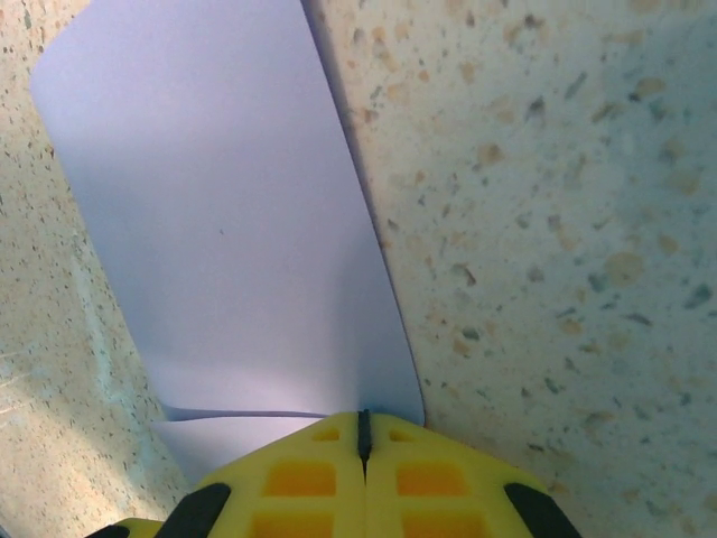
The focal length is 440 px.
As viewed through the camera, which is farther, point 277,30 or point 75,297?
point 75,297

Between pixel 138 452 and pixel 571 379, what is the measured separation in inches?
6.61

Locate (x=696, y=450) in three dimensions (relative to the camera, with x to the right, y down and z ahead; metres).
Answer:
(0.047, 0.024, 0.060)

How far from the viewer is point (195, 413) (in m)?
0.137

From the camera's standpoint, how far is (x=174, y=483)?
6.30 inches

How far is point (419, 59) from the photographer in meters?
0.068

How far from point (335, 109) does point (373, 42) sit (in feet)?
0.043

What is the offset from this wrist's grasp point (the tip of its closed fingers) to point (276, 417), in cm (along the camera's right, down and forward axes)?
(-2.3, 0.3, 2.0)

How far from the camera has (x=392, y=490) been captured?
61 mm

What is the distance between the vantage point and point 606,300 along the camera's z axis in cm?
6.2

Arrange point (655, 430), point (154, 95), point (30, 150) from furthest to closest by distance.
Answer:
point (30, 150), point (154, 95), point (655, 430)

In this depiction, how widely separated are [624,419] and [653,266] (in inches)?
0.94

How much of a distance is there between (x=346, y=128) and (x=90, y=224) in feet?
0.361

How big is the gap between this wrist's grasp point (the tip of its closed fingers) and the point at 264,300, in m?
0.039

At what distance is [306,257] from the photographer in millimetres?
93

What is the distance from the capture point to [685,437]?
0.061 metres

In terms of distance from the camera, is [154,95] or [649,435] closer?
[649,435]

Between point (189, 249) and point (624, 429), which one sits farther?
point (189, 249)

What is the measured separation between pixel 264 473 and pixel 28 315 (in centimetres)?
19.8

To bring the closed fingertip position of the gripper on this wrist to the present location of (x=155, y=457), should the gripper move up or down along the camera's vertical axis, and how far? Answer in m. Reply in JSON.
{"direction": "down", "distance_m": 0.035}

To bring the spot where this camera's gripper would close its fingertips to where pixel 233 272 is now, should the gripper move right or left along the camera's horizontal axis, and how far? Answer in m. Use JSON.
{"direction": "left", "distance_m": 0.033}

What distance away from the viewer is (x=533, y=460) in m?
0.075

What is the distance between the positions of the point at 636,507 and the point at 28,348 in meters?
0.256

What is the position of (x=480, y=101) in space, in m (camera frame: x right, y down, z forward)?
(0.018, -0.025, 0.065)

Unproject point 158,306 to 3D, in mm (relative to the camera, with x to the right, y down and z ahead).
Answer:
(-61, 10, 133)

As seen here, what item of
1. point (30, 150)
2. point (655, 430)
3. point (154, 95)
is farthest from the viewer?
point (30, 150)

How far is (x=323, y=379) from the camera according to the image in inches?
3.92
